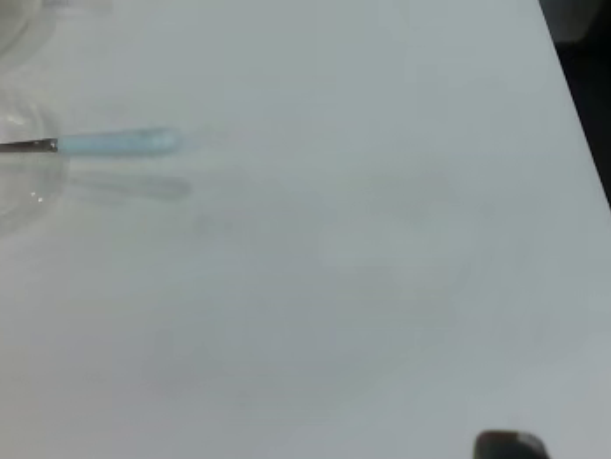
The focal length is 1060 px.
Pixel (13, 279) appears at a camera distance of 0.504 m.
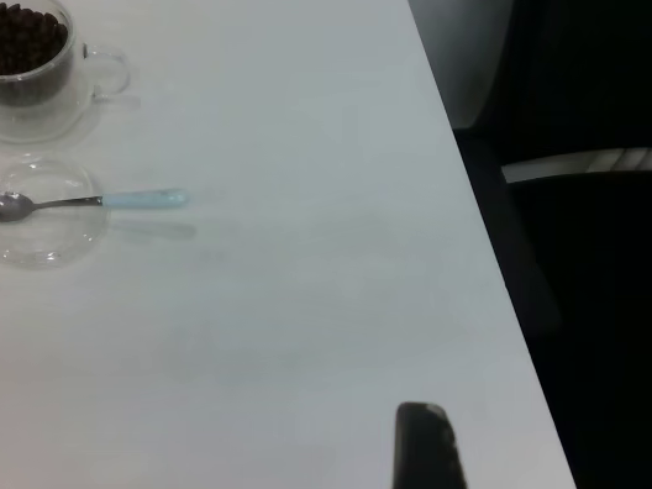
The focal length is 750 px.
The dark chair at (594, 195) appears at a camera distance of 0.931 m.
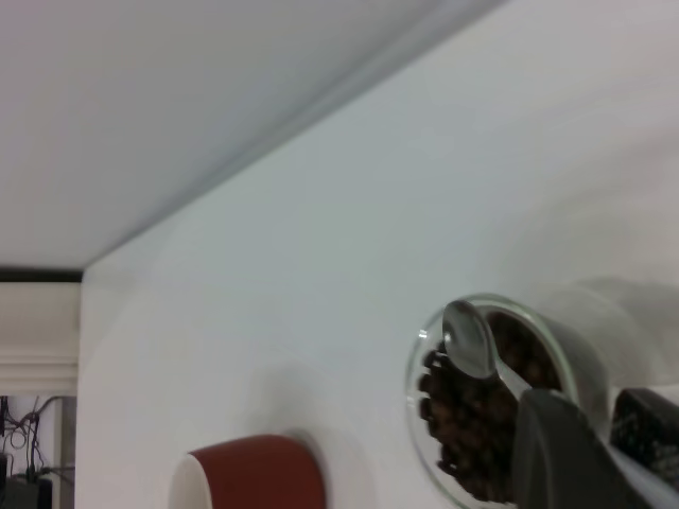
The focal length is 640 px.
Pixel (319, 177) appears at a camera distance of 0.489 m.
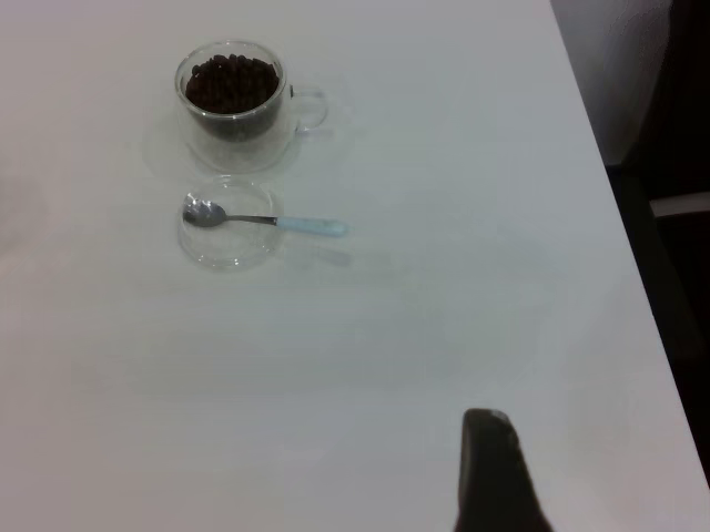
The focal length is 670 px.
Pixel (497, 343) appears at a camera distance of 0.507 m.
